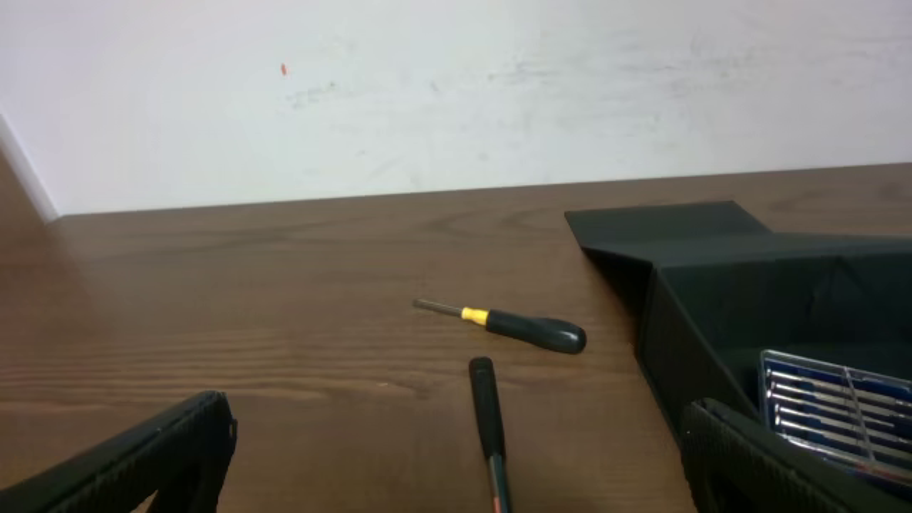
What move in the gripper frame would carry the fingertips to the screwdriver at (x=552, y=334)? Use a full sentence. The gripper should go 68 mm right, 131 mm down and 214 mm forward.
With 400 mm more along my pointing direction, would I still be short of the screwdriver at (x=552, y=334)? no
